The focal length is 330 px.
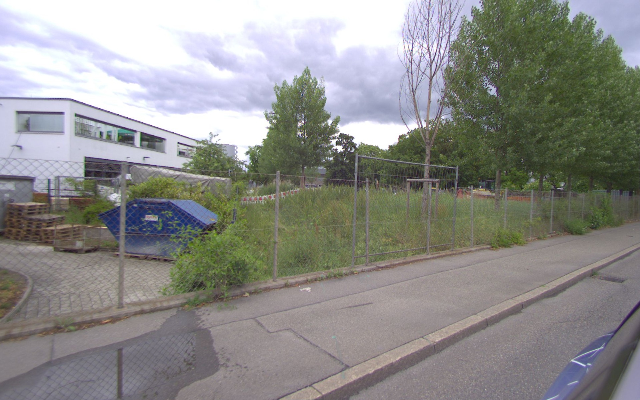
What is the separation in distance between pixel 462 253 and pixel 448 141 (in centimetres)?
5523

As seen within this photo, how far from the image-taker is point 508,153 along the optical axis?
497 inches

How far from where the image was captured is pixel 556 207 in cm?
1265

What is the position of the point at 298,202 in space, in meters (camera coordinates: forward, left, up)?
(18.95, 1.00, -0.32)

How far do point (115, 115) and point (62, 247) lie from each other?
17920mm

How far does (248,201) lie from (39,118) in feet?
51.2

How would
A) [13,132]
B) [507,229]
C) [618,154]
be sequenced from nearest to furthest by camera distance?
[507,229] < [618,154] < [13,132]

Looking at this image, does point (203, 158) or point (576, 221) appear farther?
point (203, 158)

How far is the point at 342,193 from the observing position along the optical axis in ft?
65.9

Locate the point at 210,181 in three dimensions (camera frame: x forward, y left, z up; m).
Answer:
(17.91, 5.72, 0.76)

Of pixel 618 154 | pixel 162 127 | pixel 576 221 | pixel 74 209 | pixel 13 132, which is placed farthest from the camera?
pixel 162 127

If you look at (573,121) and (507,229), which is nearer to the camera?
(507,229)

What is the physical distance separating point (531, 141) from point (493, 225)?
18.3 feet

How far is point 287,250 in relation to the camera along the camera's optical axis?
36.3 ft

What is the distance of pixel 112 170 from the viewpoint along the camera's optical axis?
27.0 metres

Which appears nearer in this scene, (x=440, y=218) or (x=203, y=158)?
(x=440, y=218)

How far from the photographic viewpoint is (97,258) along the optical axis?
38.4 feet

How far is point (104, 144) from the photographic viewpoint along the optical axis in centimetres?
2593

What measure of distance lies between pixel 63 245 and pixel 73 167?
1316 cm

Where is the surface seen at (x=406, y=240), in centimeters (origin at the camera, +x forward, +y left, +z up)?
(1018, -279, -133)

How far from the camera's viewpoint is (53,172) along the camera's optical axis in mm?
22773

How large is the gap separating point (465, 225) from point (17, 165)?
93.7 feet

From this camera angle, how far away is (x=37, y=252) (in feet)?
38.9
